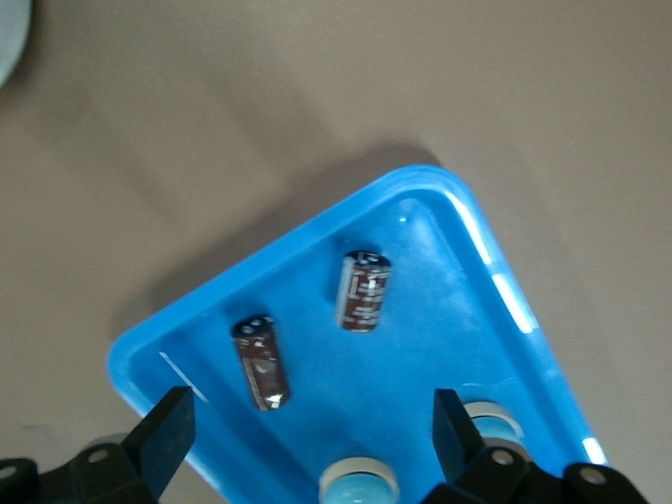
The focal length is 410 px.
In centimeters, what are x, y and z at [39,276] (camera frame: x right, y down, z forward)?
(-20.5, 1.4, 27.6)

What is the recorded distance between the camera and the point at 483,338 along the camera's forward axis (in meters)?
0.297

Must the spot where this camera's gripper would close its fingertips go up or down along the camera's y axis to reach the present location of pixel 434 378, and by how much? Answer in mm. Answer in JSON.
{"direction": "down", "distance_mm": 30}

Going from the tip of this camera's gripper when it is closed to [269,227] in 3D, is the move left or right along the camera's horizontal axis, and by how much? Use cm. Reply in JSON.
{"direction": "left", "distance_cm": 3.5}

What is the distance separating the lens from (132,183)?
0.833 ft

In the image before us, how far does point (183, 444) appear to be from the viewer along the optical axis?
0.141 meters

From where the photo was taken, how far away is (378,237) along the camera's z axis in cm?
26.6

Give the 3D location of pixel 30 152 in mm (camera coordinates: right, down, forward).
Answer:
(-188, -63, 246)

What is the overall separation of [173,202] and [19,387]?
0.656 ft

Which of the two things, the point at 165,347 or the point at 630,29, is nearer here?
the point at 630,29

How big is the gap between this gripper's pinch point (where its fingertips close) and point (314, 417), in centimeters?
16.9

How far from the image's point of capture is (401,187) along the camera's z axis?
0.225m

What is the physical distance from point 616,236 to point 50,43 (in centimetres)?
36.6

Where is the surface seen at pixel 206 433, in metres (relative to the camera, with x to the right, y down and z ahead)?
(-0.100, 0.133, 0.304)

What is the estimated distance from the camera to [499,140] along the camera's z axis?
24.8cm

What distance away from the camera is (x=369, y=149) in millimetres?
249

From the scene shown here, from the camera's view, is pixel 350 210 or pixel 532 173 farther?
pixel 532 173

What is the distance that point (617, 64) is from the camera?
23.4 centimetres

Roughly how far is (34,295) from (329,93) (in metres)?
0.244

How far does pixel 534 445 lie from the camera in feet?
1.104

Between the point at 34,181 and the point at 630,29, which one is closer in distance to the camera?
the point at 630,29

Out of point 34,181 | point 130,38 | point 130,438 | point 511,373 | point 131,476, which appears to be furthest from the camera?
point 511,373

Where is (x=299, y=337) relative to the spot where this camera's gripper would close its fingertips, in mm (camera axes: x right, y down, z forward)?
(-18, -4, 129)

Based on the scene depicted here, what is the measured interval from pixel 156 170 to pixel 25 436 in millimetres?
253

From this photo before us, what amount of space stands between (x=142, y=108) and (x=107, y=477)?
0.209 meters

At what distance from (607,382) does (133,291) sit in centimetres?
36.1

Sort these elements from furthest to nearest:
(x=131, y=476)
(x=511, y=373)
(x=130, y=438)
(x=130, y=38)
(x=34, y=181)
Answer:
(x=511, y=373) → (x=34, y=181) → (x=130, y=38) → (x=130, y=438) → (x=131, y=476)
